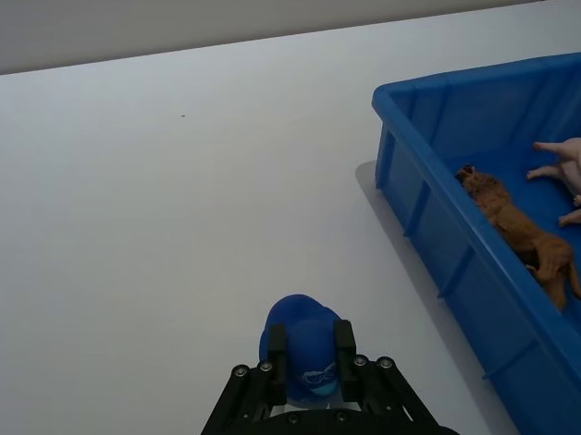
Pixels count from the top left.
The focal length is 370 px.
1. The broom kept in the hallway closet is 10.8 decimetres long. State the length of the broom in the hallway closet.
The broom is 10.8 decimetres long.
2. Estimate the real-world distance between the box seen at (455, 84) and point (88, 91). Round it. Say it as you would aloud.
thirty-three centimetres
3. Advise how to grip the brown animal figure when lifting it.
Gently, around its body
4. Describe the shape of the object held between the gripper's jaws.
Rounded
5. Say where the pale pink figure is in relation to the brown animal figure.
To its right, in the same bin
